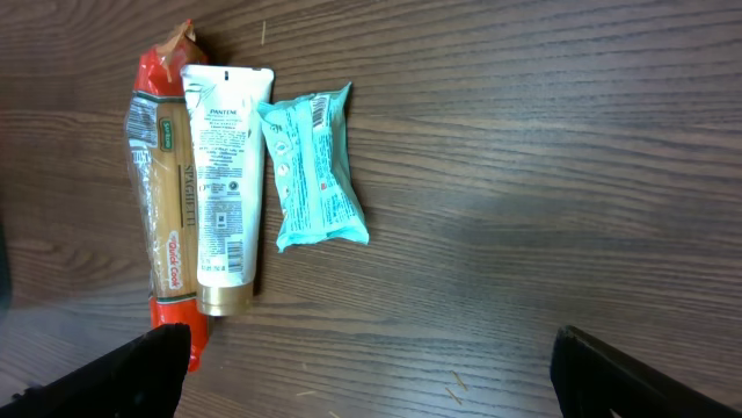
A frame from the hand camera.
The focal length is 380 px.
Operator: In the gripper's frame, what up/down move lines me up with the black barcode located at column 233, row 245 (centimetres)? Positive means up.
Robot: -9.1
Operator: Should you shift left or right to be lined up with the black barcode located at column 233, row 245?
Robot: left
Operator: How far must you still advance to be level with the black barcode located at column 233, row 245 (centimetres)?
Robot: 20.4
